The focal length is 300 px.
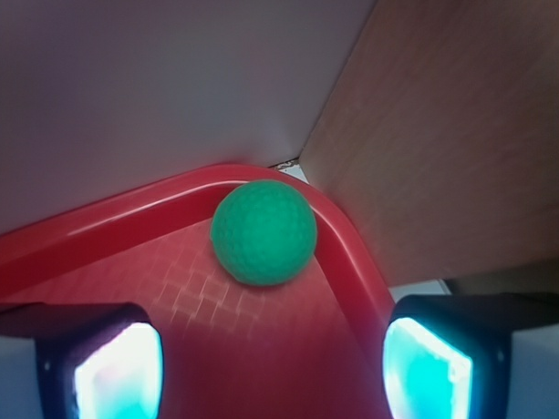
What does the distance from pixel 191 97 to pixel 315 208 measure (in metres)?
0.07

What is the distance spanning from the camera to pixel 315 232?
116 mm

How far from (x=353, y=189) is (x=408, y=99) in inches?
1.87

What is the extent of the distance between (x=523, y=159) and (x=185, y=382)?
132 millimetres

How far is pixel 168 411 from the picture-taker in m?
0.11

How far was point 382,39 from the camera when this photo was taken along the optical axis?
3.29 inches

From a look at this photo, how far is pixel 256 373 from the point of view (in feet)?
0.40

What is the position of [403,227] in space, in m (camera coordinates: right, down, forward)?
(0.044, 0.006, 0.107)

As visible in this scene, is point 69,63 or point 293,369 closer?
point 69,63

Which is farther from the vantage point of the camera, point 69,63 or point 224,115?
point 224,115

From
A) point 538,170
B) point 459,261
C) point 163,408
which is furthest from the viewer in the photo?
point 163,408

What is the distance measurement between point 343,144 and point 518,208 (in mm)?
65

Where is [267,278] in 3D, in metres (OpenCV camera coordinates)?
(-0.004, 0.025, 0.108)

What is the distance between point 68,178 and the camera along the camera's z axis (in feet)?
0.33

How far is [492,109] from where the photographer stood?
65mm

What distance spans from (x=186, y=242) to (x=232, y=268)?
0.04 meters

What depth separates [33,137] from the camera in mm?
78

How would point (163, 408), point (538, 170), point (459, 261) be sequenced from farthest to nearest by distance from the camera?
point (163, 408), point (459, 261), point (538, 170)

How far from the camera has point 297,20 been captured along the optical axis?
8.0 centimetres

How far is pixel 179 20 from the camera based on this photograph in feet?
0.22

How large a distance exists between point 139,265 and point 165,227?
20mm

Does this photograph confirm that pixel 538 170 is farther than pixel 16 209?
No

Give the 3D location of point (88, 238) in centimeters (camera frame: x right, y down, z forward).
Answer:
(-7.8, 1.2, 11.8)
